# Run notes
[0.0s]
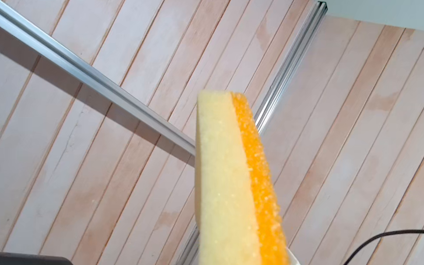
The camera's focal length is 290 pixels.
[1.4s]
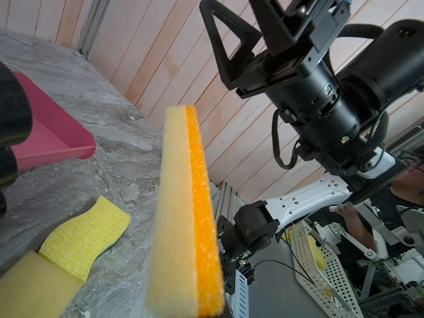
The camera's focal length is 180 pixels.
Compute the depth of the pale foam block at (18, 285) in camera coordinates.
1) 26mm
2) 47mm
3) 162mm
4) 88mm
3
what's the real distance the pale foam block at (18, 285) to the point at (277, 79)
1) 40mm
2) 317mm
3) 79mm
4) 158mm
2
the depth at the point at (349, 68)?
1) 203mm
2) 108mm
1
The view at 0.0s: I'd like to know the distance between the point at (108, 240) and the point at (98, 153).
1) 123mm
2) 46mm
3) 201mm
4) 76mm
3
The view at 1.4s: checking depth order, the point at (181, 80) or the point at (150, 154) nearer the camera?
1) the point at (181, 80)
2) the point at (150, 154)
2
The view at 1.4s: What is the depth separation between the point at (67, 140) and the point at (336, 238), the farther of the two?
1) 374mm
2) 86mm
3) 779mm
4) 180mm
3
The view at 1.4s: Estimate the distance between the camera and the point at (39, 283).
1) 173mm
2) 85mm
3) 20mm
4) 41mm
1
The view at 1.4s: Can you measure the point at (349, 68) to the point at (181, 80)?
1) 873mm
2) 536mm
2
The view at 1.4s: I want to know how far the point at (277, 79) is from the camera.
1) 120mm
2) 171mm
2
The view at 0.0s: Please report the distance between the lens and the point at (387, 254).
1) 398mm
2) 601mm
2
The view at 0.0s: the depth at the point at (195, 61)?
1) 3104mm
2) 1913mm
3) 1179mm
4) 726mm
4
